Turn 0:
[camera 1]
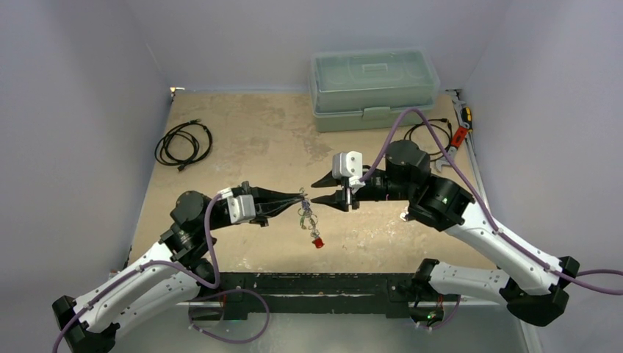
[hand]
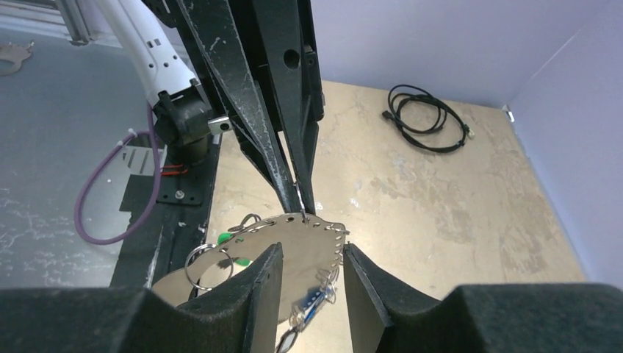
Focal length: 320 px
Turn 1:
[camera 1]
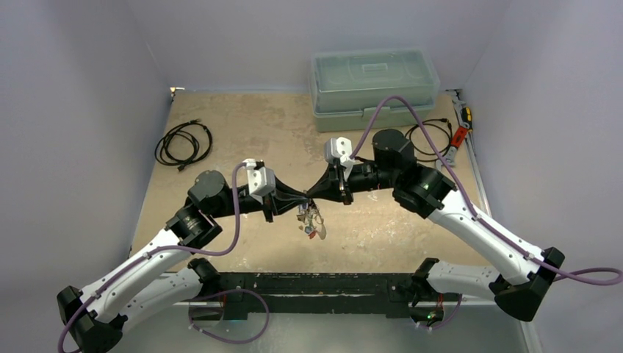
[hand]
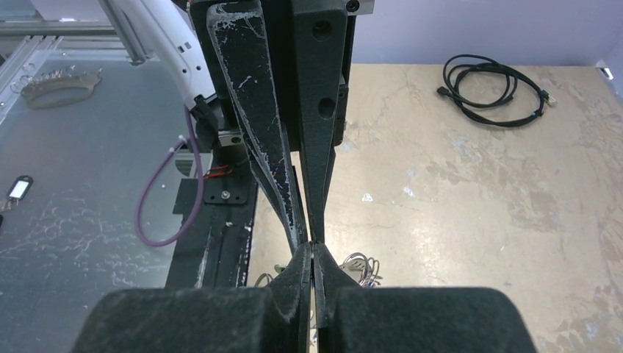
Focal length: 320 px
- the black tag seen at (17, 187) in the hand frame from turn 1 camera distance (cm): 51.8
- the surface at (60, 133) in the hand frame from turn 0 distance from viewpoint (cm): 52.2
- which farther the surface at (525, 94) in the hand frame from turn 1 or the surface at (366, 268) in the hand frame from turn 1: surface at (525, 94) in the hand frame from turn 1
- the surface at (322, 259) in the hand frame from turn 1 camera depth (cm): 11.3
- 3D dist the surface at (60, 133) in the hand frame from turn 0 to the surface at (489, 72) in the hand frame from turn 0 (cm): 90.9
